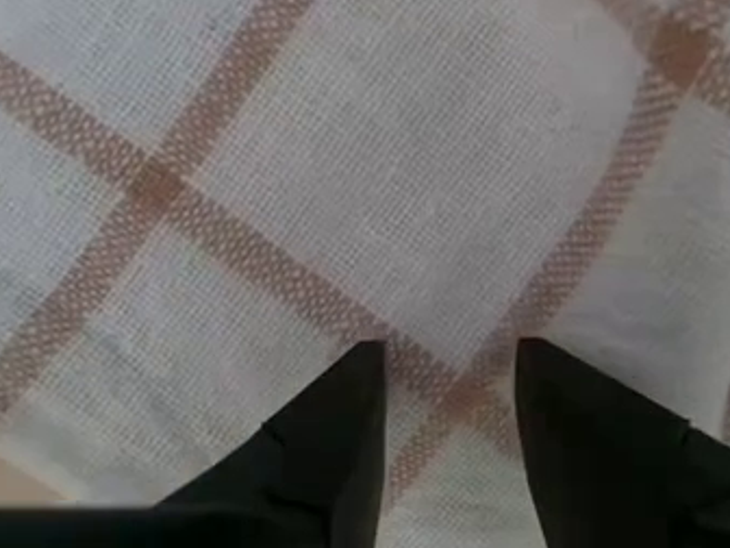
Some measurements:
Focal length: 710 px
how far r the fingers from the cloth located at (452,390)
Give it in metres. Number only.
0.003
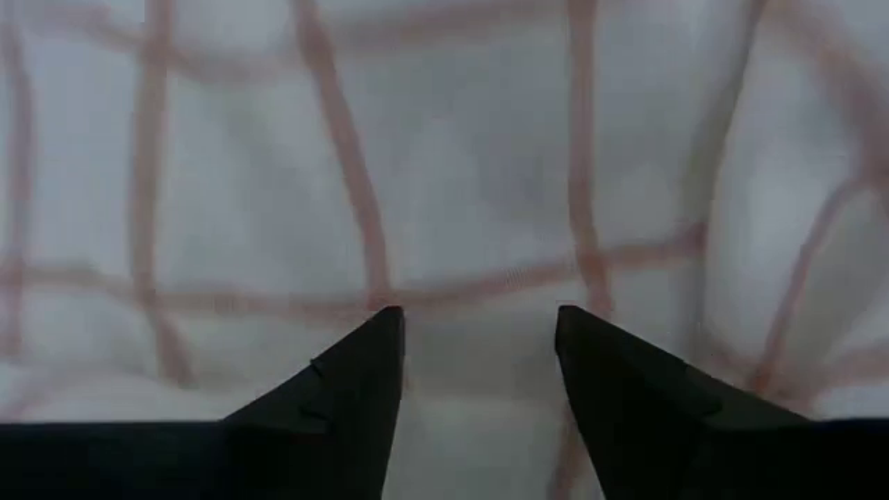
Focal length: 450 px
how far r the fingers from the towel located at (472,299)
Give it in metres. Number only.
0.010
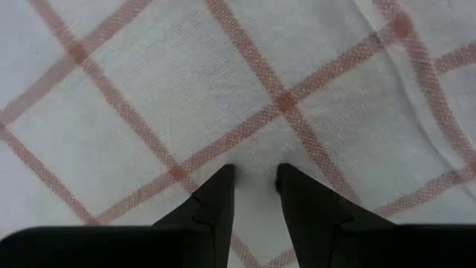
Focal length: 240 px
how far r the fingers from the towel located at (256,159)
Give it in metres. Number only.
0.011
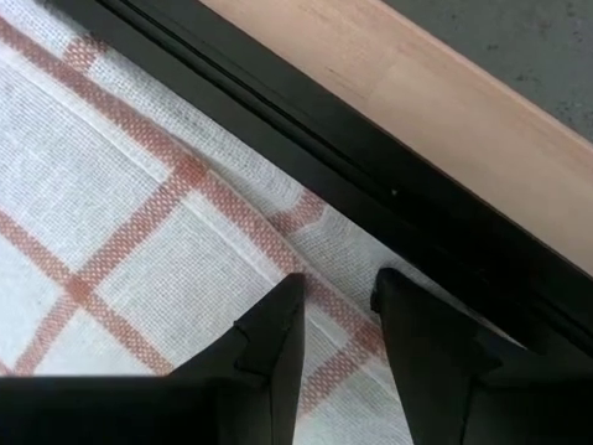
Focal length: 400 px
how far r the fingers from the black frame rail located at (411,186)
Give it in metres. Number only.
0.034
